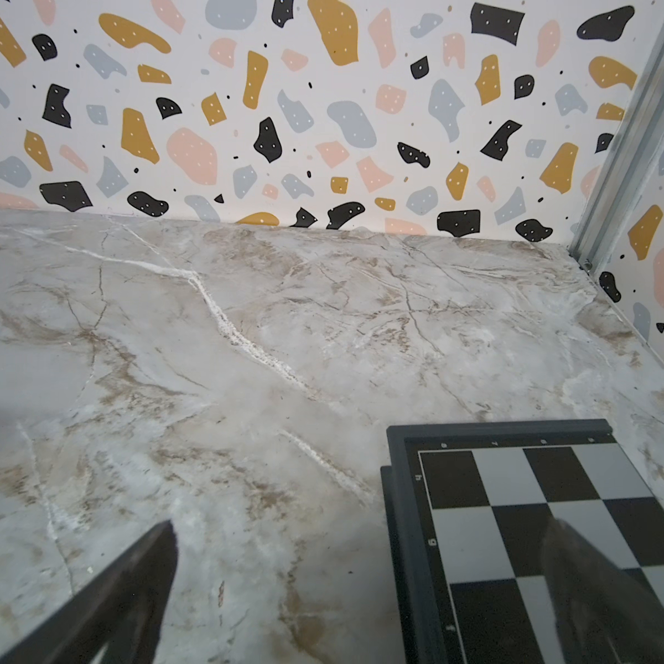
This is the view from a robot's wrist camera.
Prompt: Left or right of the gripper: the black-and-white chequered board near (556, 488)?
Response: Right.

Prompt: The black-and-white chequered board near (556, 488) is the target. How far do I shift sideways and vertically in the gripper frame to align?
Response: 3.5 inches right / 2.1 inches down.

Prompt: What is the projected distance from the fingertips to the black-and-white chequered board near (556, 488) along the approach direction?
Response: 2.5 inches.

